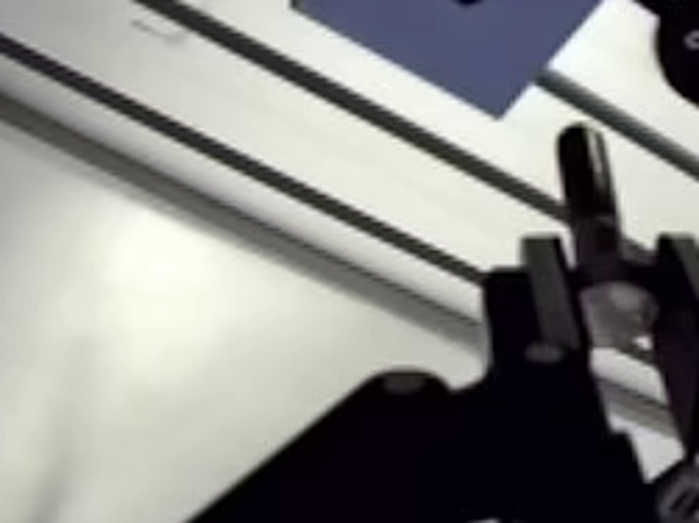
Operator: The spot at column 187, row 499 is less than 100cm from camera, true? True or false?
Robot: true
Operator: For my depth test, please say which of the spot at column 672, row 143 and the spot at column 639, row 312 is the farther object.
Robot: spot at column 672, row 143
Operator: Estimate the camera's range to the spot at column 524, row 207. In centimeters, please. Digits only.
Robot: 44.3
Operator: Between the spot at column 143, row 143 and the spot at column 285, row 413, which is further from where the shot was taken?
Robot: spot at column 285, row 413
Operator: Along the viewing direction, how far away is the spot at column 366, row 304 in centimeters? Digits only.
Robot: 47.2
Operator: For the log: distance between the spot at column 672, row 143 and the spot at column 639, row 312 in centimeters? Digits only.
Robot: 27.4
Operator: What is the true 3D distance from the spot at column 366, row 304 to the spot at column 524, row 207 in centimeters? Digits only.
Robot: 8.3
